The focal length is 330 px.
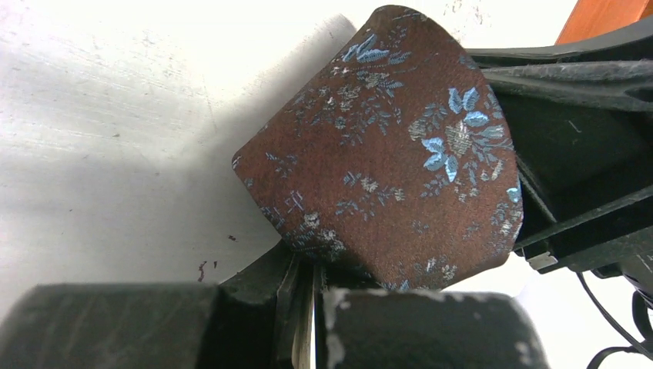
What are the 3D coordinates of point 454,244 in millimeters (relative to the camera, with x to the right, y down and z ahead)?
(35, 15, 89)

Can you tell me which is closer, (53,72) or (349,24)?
(53,72)

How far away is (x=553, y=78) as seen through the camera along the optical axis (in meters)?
0.104

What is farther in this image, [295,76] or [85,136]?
[295,76]

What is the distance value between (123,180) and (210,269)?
48 mm

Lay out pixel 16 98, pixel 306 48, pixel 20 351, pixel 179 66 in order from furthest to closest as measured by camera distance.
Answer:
pixel 306 48
pixel 179 66
pixel 16 98
pixel 20 351

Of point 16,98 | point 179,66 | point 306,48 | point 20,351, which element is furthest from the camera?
point 306,48

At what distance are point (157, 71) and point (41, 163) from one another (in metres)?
0.036

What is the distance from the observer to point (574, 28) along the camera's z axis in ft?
0.967

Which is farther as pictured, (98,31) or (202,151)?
(202,151)

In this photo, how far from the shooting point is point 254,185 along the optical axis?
0.289 feet

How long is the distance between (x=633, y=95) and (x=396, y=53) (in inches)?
2.62

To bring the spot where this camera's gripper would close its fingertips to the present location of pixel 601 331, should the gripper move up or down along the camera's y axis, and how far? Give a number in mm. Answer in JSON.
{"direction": "down", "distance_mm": 257}

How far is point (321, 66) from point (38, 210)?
9.8cm

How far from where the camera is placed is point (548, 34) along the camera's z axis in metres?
0.280

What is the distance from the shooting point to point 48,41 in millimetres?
73

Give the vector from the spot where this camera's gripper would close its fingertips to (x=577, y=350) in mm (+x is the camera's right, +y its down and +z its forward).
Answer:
(507, 306, 504)

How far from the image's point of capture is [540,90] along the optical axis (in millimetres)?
100

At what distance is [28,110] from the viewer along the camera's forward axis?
7.4cm

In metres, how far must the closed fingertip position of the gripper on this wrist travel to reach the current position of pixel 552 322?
0.762

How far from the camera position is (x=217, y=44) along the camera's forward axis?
0.321ft

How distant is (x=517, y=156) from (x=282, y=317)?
97 millimetres

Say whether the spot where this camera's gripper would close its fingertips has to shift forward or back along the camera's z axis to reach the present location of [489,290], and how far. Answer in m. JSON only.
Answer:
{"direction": "forward", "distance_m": 0.328}

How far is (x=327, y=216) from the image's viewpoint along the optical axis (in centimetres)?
8.4

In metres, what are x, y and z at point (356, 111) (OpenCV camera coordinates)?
(0.008, -0.020, 0.087)

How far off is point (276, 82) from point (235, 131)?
2.3 cm

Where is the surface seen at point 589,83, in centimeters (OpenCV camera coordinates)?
(8.0, -3.2, 9.9)
